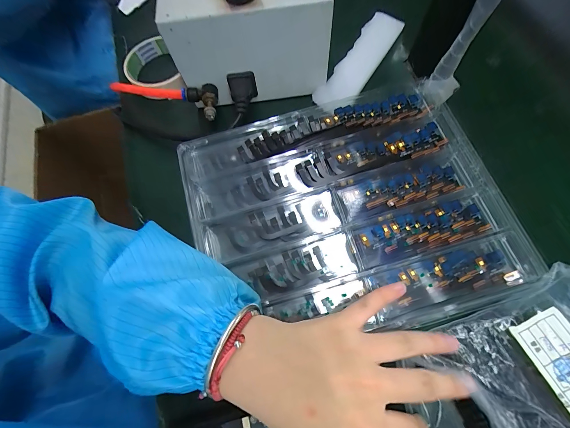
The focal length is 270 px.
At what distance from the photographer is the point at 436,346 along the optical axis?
0.185m

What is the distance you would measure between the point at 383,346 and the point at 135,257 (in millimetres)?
180

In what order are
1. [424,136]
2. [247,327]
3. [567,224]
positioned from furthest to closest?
1. [567,224]
2. [424,136]
3. [247,327]

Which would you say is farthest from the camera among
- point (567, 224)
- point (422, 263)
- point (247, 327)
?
point (567, 224)

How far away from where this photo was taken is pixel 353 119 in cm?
27.4

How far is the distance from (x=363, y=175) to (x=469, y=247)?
110 mm

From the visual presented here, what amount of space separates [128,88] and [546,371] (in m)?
0.451

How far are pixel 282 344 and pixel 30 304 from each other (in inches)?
7.40

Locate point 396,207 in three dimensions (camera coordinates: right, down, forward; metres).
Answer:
(0.103, -0.006, 0.248)

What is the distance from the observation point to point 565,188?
0.513 m

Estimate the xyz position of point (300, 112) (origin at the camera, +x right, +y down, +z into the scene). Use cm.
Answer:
(1.6, -10.2, 27.3)

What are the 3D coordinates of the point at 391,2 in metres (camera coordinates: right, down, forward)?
(0.149, -0.294, 0.378)

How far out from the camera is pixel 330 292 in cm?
23.2

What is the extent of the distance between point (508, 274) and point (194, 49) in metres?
0.412

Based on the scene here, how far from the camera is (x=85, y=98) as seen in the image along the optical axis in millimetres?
549

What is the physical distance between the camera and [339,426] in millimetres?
152

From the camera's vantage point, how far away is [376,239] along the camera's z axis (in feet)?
0.790

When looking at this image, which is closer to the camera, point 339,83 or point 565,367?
point 565,367

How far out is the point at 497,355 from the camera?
199 millimetres

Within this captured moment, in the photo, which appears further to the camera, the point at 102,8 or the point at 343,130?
the point at 102,8

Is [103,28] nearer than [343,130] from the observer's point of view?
No

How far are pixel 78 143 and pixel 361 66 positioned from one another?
60.9 centimetres

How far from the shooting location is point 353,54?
32.7cm
